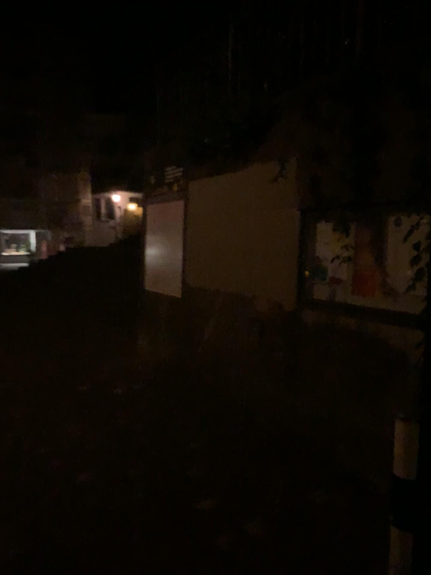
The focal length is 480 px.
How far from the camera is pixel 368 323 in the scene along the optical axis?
8.67 feet

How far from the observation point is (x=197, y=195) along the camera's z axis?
4.36 meters

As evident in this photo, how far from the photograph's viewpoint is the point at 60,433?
3529 mm

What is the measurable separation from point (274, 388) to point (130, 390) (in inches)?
62.5

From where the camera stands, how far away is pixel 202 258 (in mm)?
4266

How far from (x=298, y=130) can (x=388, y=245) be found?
35.3 inches

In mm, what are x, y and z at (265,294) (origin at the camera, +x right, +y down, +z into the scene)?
(360, 93, 3463)

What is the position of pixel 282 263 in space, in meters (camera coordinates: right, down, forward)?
(0.46, -0.12, 3.29)

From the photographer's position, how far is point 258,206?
352cm

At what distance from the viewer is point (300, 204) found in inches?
122

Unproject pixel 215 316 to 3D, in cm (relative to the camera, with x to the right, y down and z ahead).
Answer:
(1, 30, 406)

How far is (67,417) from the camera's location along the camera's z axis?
3812 millimetres

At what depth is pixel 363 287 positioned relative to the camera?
2.70m

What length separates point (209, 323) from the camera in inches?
164
